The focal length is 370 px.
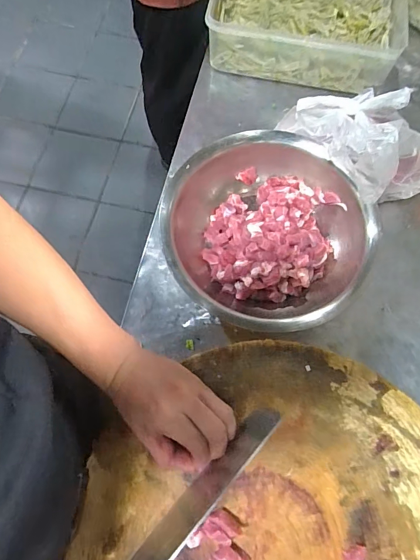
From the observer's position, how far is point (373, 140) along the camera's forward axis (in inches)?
17.94

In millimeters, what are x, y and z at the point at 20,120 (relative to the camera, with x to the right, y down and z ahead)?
(-830, -696, 1638)

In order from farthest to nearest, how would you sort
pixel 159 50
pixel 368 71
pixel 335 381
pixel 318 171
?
pixel 159 50 > pixel 368 71 > pixel 318 171 > pixel 335 381

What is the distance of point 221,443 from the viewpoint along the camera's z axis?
0.339 m

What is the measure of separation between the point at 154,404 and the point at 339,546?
0.228 m

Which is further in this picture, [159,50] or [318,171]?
[159,50]

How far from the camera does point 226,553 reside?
34.9cm

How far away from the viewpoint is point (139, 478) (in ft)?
1.213

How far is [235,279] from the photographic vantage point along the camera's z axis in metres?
0.579

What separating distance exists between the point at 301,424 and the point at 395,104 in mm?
488

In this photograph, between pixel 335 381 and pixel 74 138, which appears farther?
pixel 74 138

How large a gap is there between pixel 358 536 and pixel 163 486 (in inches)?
7.72

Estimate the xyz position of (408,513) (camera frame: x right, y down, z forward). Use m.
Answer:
(0.196, 0.230, 0.369)

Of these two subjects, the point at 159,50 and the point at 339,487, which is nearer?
the point at 339,487

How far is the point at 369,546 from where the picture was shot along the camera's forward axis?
364mm

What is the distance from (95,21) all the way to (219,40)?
1276 millimetres

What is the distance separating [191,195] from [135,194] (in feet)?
2.940

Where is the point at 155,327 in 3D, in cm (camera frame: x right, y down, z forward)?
(-8.5, 7.5, 58.7)

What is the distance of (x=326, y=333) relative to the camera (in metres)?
0.556

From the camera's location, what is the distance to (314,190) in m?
0.618

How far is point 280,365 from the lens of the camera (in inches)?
16.33

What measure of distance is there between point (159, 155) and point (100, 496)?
1.340m

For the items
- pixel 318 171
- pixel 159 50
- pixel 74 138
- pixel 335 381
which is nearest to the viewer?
pixel 335 381
